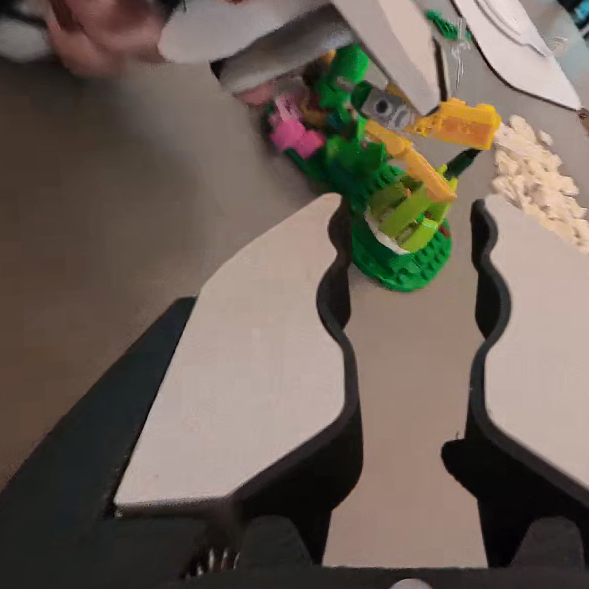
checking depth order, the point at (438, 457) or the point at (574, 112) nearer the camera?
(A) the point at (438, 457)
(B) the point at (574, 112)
(A) the point at (438, 457)
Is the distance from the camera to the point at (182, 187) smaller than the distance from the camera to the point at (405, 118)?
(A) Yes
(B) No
(B) No
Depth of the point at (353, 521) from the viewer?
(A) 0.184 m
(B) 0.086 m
(A) 0.184 m
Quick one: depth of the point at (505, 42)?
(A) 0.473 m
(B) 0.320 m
(A) 0.473 m
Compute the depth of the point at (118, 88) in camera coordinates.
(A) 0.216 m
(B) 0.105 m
(A) 0.216 m
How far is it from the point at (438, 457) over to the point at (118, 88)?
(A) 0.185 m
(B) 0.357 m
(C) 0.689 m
(A) 0.185 m
